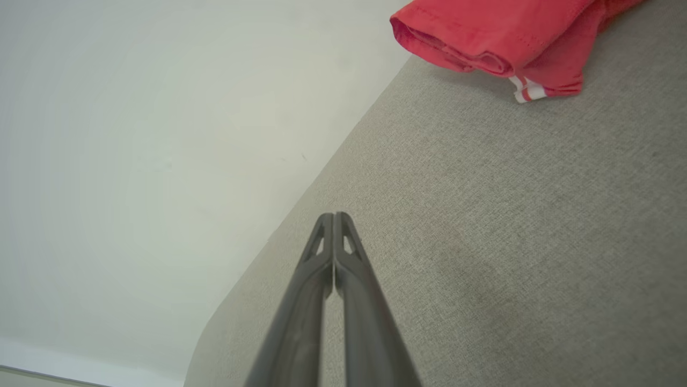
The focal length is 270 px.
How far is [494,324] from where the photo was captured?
5.76 inches

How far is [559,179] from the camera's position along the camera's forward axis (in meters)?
0.152

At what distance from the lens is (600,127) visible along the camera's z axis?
146mm

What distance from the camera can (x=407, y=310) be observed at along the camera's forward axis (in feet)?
0.632

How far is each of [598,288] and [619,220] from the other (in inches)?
1.40

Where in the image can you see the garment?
(499, 37)

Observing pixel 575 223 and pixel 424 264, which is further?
pixel 424 264

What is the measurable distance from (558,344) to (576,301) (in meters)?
0.022

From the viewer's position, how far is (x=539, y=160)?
0.549 ft

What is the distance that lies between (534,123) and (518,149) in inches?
0.84

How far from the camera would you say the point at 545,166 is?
0.163 m

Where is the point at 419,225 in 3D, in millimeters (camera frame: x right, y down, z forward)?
(65, 10, 223)

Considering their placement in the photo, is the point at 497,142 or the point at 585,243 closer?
the point at 585,243

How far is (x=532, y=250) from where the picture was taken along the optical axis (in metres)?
0.148

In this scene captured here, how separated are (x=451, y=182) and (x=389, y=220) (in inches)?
2.65

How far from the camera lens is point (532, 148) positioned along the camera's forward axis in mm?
175

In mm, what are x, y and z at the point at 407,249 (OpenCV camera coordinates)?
(53, 30, 221)

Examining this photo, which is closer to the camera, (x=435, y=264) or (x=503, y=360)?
(x=503, y=360)
